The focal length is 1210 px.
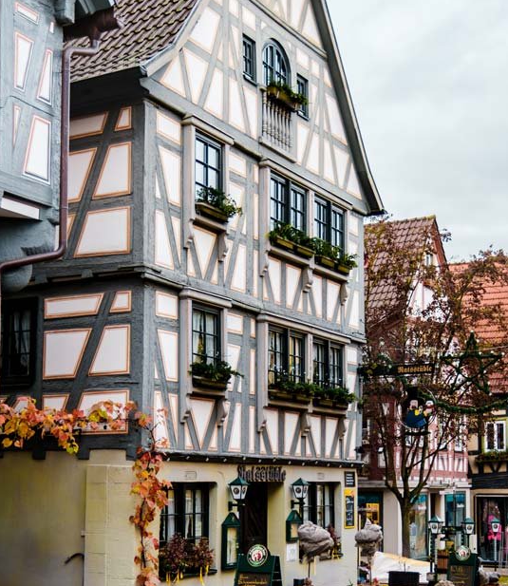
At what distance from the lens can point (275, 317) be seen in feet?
78.0

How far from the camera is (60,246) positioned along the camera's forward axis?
16.5m

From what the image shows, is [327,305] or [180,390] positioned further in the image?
[327,305]

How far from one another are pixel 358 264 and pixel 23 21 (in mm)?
13537

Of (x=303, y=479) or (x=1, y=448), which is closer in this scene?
(x=1, y=448)

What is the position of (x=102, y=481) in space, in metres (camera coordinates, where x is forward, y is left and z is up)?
(19.30, 2.42, -2.99)

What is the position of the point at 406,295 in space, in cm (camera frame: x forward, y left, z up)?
(3613, -458, -8)

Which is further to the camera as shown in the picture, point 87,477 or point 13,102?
point 87,477

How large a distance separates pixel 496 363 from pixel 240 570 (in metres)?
18.1

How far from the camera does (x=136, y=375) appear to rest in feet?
63.8

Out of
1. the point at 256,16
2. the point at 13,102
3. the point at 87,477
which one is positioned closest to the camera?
the point at 13,102

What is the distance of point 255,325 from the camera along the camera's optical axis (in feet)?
76.5

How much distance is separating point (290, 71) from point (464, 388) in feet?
46.9

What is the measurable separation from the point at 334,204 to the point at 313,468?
19.5 ft

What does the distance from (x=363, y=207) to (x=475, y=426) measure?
11.3m

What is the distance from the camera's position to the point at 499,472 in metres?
51.2

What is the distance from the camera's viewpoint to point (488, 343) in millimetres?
38854

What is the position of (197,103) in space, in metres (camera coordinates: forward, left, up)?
(21.42, 0.99, 3.35)

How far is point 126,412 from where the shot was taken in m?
19.2

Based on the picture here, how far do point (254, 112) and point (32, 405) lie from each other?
793 centimetres

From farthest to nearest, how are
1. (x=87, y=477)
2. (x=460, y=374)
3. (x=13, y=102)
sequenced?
1. (x=460, y=374)
2. (x=87, y=477)
3. (x=13, y=102)

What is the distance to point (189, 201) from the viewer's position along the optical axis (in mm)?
20832

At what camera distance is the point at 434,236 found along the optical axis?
134ft
